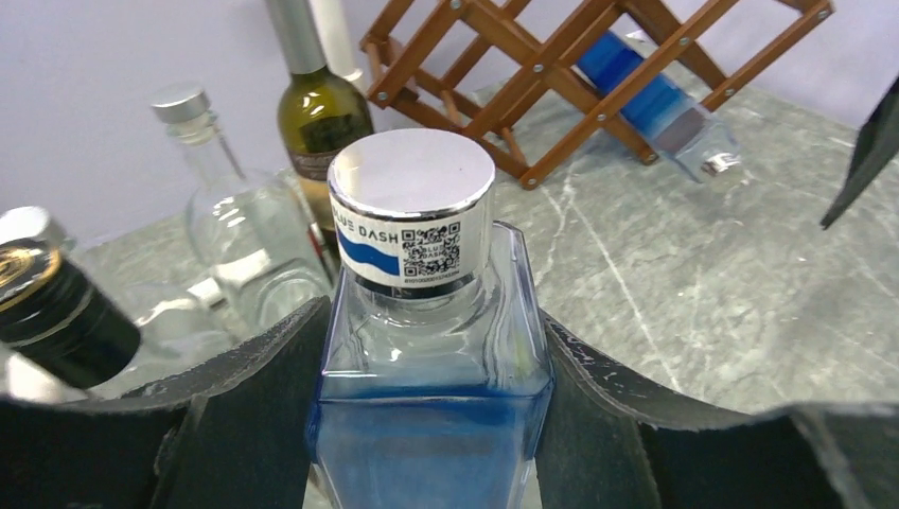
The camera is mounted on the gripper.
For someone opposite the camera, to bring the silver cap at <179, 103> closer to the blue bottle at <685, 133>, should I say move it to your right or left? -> Left
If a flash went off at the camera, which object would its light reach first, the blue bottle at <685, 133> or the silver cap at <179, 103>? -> The silver cap
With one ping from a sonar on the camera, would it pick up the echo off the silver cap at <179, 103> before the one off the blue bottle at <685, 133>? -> Yes
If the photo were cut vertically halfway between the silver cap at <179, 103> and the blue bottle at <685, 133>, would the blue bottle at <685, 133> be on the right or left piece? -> Right
